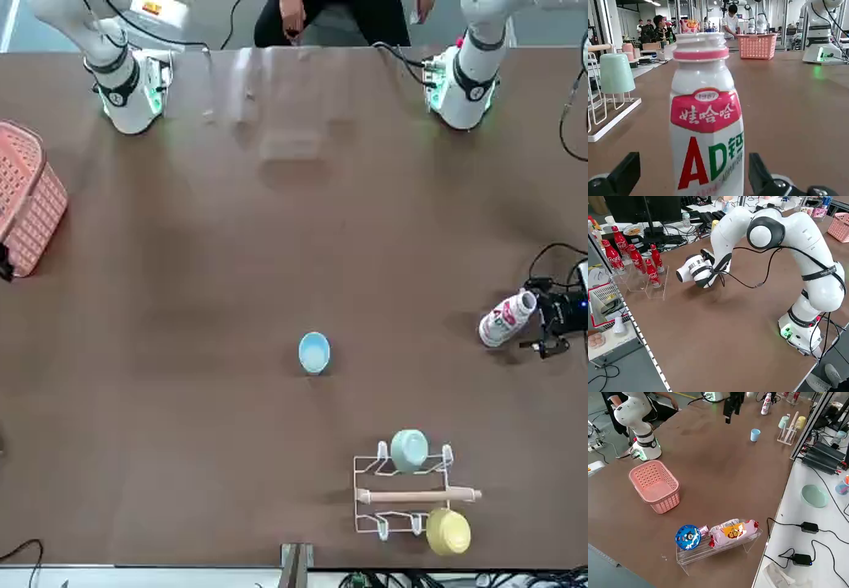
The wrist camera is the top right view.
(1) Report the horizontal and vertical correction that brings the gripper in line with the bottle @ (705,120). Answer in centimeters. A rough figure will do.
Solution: 1 cm right / 4 cm up
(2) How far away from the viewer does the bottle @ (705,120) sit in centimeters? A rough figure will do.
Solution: 12 cm
